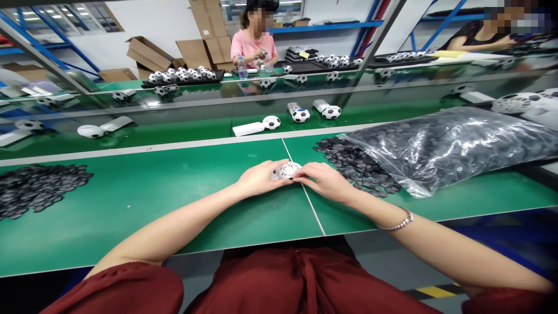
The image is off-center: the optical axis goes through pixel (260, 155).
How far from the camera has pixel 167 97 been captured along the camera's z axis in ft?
2.708

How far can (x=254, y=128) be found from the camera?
48.3 cm

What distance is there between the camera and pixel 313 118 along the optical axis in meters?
0.597

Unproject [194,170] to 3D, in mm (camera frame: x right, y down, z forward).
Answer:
(-183, 56, 376)

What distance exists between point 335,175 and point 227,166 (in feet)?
0.867

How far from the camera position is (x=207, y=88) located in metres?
1.010

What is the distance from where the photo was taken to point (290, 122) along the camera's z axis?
0.582 m

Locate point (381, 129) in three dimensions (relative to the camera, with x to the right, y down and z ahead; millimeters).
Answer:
(341, -96, 382)

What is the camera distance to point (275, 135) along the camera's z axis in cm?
46.5

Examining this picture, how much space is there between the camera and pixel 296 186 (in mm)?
324

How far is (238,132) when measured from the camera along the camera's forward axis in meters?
0.470

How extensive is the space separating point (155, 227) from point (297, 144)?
0.408 meters

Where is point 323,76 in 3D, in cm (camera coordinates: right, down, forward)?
(39.3, -64.9, 84.8)

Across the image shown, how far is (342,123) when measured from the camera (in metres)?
0.522
